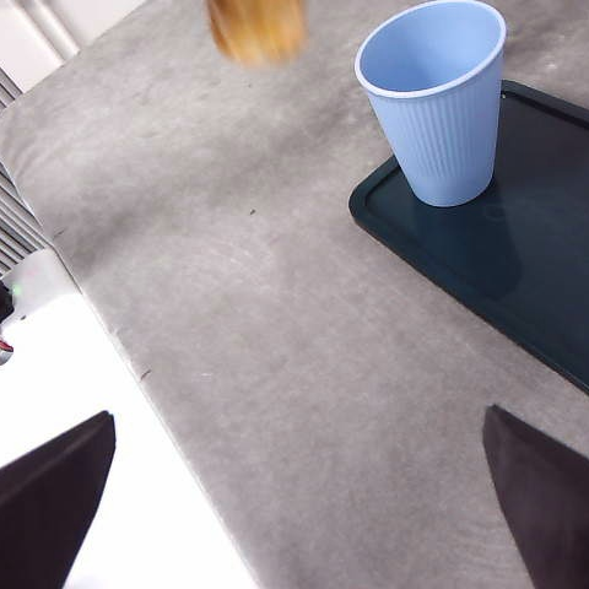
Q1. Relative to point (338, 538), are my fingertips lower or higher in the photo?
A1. higher

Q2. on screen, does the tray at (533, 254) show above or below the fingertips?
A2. above

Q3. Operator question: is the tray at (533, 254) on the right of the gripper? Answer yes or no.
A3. yes

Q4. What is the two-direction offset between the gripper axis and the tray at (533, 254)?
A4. 14.3 cm to the right, then 3.0 cm down

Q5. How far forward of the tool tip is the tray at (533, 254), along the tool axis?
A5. 22.3 cm

